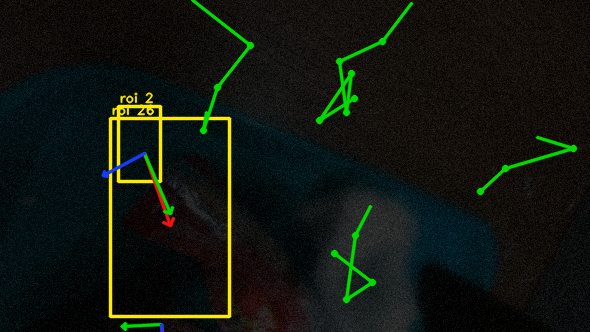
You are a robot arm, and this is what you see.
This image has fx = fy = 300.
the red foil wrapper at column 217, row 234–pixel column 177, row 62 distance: 3.2 inches.
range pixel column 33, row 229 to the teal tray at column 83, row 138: 1.8 inches.
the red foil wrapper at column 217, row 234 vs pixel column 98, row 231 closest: The red foil wrapper at column 217, row 234.
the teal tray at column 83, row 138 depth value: 5.1 inches.
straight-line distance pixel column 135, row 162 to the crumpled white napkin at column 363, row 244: 4.7 inches.
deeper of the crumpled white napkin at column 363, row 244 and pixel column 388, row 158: Pixel column 388, row 158.
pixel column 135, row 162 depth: 5.5 inches.
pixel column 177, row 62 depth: 5.4 inches.
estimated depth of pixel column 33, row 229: 5.1 inches.
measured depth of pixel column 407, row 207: 7.7 inches.
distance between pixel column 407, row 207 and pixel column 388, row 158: 1.4 inches.
